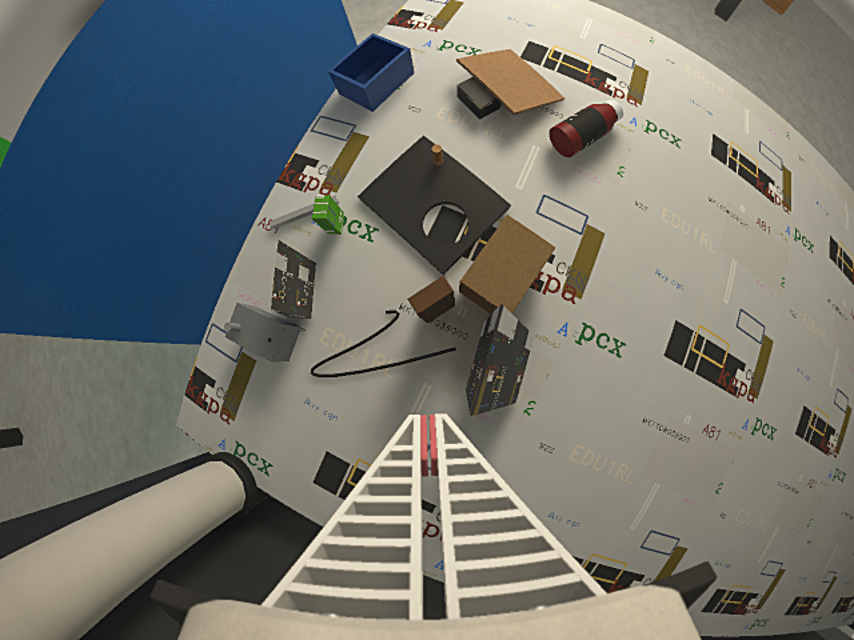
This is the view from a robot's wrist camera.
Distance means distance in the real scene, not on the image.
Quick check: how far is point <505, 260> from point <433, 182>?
0.143 m.
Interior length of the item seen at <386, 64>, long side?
0.079 m.
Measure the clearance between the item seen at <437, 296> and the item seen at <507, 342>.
0.036 m.
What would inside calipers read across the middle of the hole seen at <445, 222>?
0.052 m.
